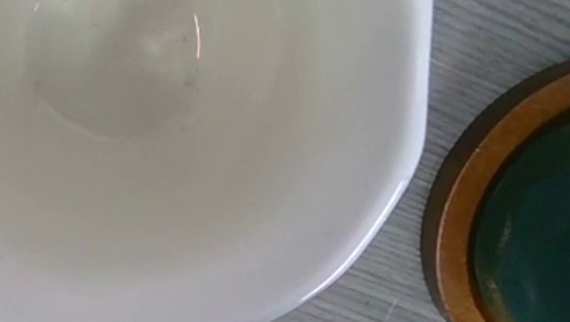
Prompt: Which is closer: the surface at (x=325, y=31), the surface at (x=453, y=218)?
Response: surface at (x=325, y=31)

Prompt: Is the surface at (x=387, y=115) less than 7 inches from the camera?
Response: yes

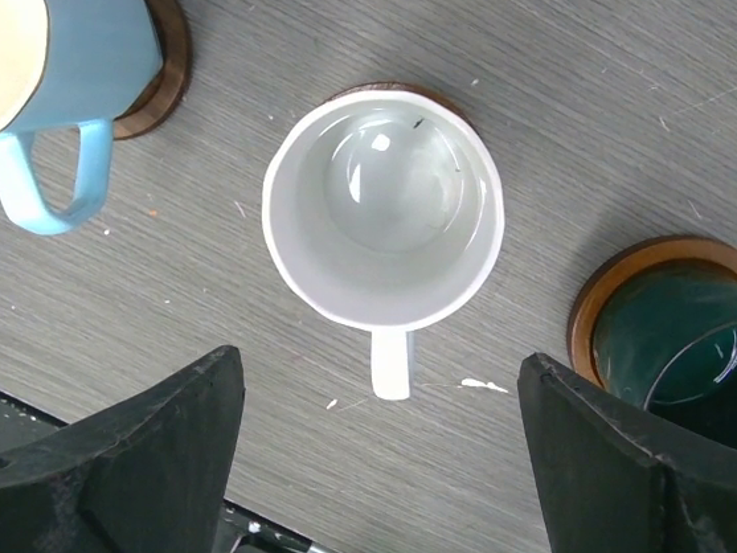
Prompt: Which is closer: the surface at (x=204, y=52), the surface at (x=545, y=488)?
Response: surface at (x=545, y=488)

Prompt: Is the surface at (x=125, y=327) less than 6 inches from the camera?
Response: no

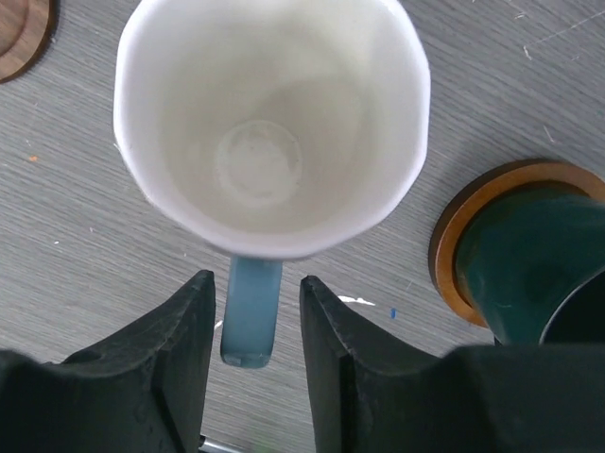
Prompt: Which is closer: the surface at (x=521, y=87), the surface at (x=297, y=406)?
Response: surface at (x=521, y=87)

Prompt: Is the surface at (x=475, y=253) less than 13 inches from the camera?
Response: yes

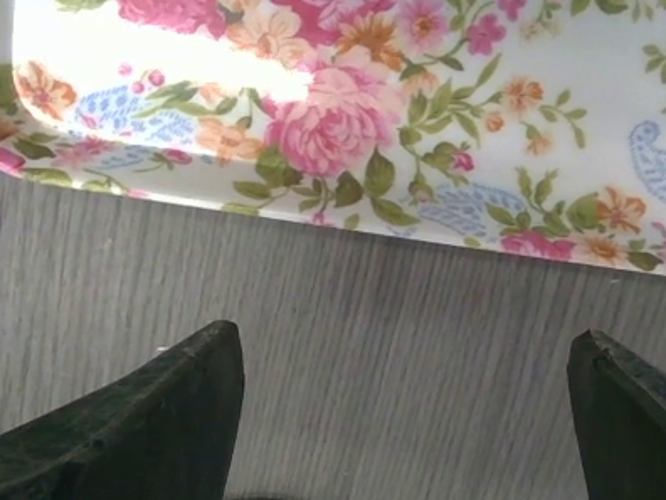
Prompt: Which is closer: the surface at (x=557, y=482), the surface at (x=271, y=12)?
Response: surface at (x=271, y=12)

Prompt: Is the surface at (x=609, y=253) less than 20 inches from the camera?
Response: yes

